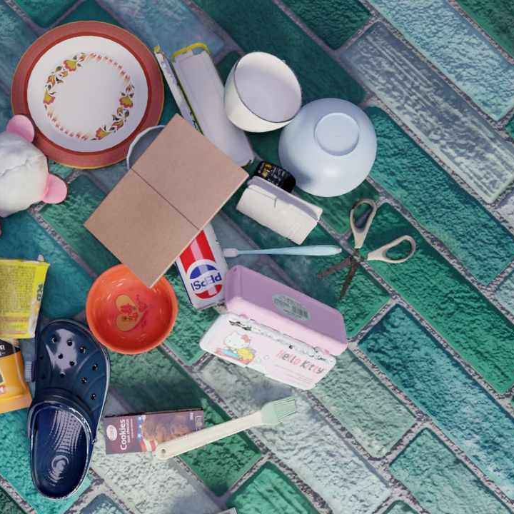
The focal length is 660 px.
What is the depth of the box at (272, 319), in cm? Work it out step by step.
Edges: (225, 296), (346, 347)
Actual size across the line of sight ≈ 18.7 cm
Apparent size = √((346 − 225)² + (347 − 296)²) = 131 px
Distance from the camera = focal length × actual size / apparent size = 660 × 18.7 / 131 = 94.2 cm
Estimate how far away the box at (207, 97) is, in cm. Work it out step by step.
Edges: (187, 46), (240, 166)
Actual size across the line of sight ≈ 19.4 cm
Apparent size = √((240 − 187)² + (166 − 46)²) = 131 px
Distance from the camera = focal length × actual size / apparent size = 660 × 19.4 / 131 = 97.7 cm
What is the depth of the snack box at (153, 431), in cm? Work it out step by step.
Edges: (104, 435), (204, 426)
Actual size across the line of sight ≈ 14.3 cm
Apparent size = √((204 − 104)² + (435 − 426)²) = 100 px
Distance from the camera = focal length × actual size / apparent size = 660 × 14.3 / 100 = 94.4 cm
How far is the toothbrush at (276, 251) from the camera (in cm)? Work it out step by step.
Edges: (222, 251), (341, 250)
Actual size across the line of sight ≈ 17.8 cm
Apparent size = √((341 − 222)² + (251 − 250)²) = 119 px
Distance from the camera = focal length × actual size / apparent size = 660 × 17.8 / 119 = 98.7 cm
